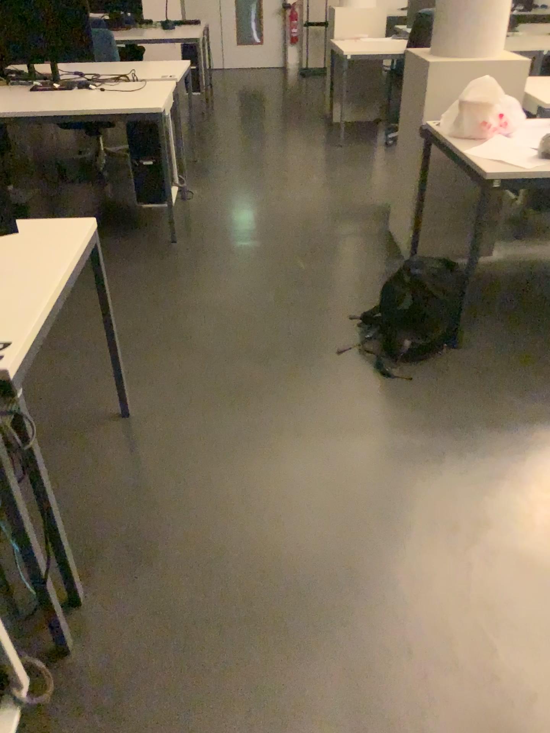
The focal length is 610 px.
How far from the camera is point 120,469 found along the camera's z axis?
1969mm

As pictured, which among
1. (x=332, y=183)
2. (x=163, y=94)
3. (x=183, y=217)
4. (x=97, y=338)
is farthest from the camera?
(x=332, y=183)

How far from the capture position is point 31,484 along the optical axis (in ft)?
4.00

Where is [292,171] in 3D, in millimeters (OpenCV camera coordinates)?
(140, -1423, 4641)

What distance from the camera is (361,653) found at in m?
1.43

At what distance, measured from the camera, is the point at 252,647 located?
145 cm

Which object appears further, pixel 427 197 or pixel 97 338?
pixel 427 197

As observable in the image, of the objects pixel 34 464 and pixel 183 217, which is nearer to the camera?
pixel 34 464

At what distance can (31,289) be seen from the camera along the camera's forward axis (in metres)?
1.43

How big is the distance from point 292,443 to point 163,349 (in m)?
0.80

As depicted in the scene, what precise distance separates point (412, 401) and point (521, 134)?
1264mm

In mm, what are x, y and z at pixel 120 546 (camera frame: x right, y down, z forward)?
(-430, 528, 1709)

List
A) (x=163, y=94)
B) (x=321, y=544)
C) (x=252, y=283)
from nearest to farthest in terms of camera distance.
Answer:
(x=321, y=544) < (x=252, y=283) < (x=163, y=94)

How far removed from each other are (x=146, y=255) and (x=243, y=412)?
5.05 feet

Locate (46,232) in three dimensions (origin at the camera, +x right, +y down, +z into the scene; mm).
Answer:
(-637, -354, 1704)

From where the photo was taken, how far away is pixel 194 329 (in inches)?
106

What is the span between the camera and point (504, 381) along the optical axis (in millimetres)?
2340

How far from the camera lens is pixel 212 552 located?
66.5 inches

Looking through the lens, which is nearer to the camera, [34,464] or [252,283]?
[34,464]

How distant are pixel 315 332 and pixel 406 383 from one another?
0.52 m

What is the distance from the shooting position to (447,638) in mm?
1464

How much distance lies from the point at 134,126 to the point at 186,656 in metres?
2.88

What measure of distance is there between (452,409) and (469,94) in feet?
4.21
